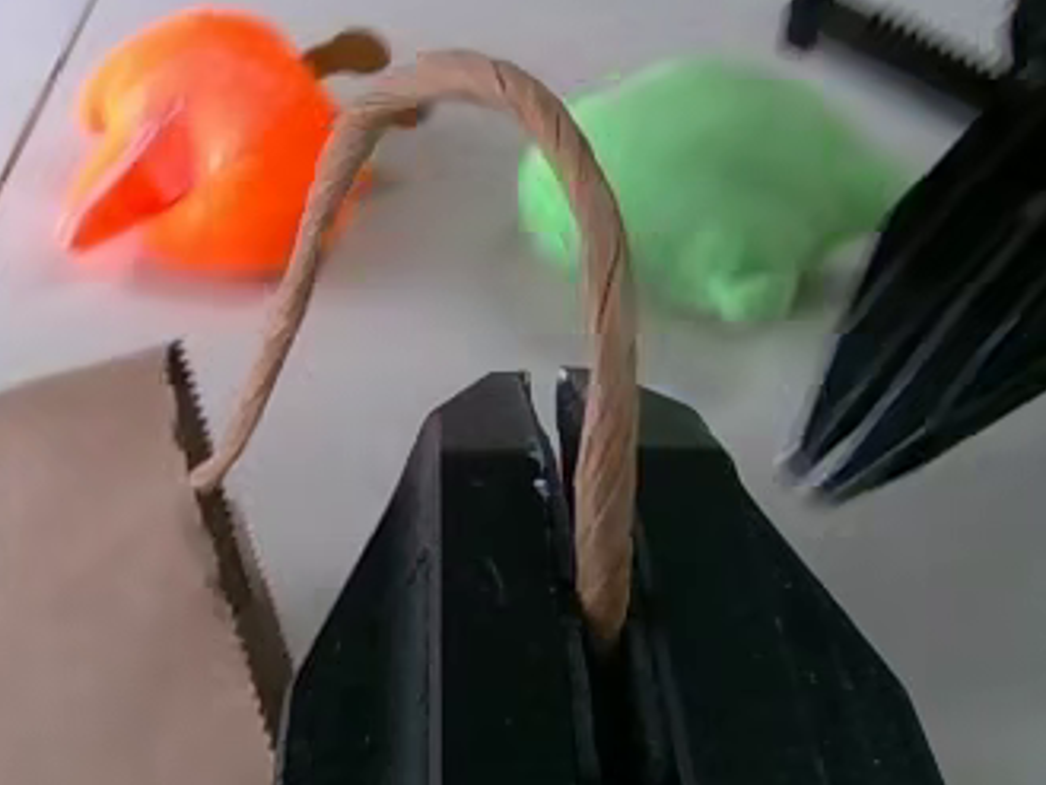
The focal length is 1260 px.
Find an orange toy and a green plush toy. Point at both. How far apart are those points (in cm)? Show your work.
Orange toy: at (208, 112), depth ≈ 35.9 cm
Green plush toy: at (739, 176), depth ≈ 32.9 cm
Offset across the image ≈ 14.5 cm
Depth offset = 35.9 − 32.9 = 3.0 cm
Total distance = √(offset across the image² + depth offset²) = √(14.5² + 3.0²) = 14.8 cm
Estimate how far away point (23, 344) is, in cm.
34.7
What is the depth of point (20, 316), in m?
0.355
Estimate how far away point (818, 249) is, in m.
0.341
